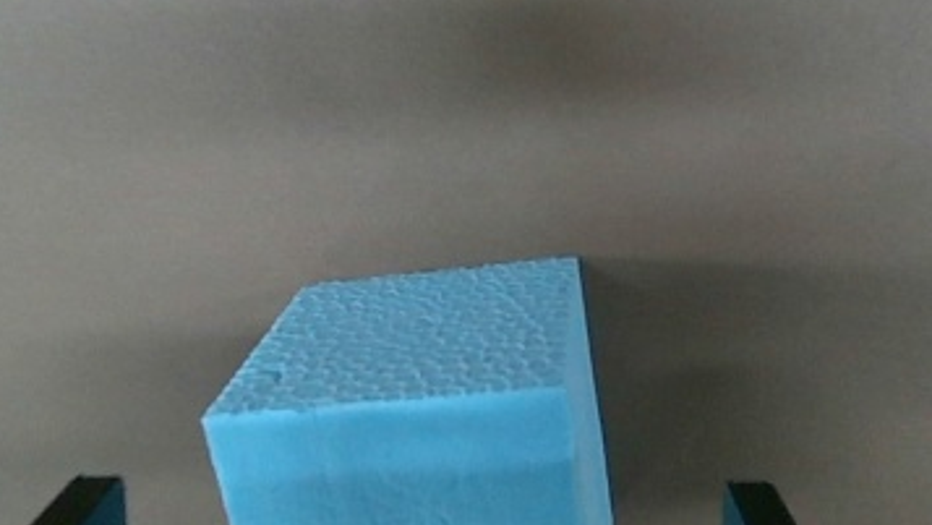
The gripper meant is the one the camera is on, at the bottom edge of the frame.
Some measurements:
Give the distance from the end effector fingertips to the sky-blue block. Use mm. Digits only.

21

